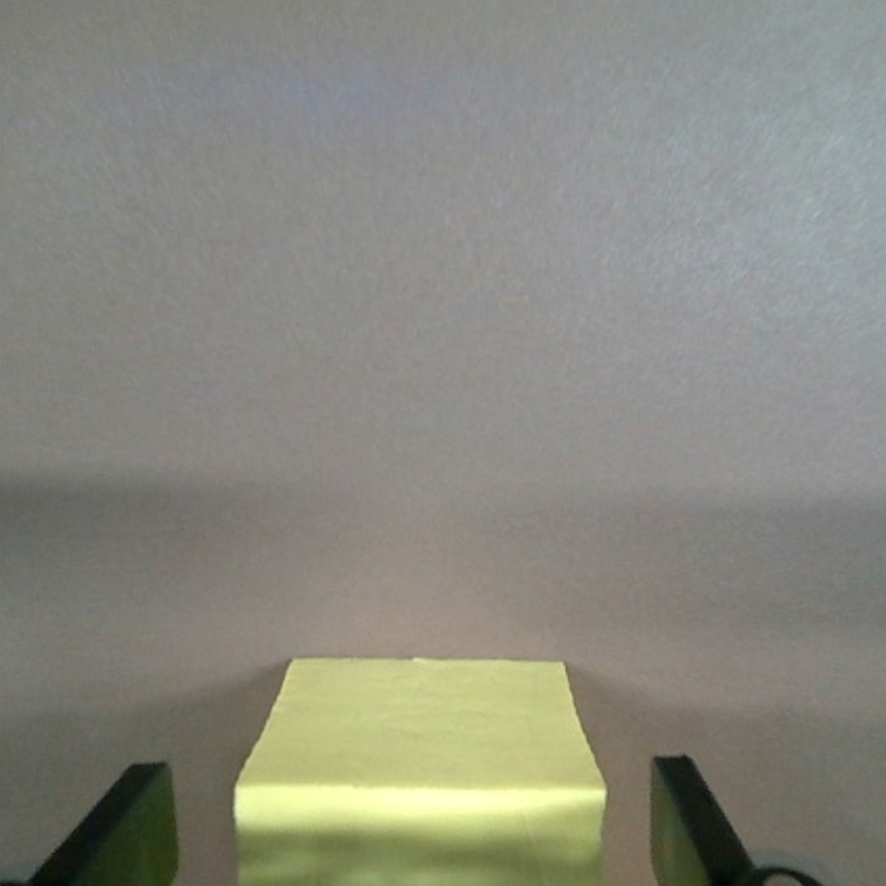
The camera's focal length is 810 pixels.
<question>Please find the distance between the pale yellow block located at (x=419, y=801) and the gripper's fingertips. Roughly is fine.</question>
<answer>~0.03 metres</answer>
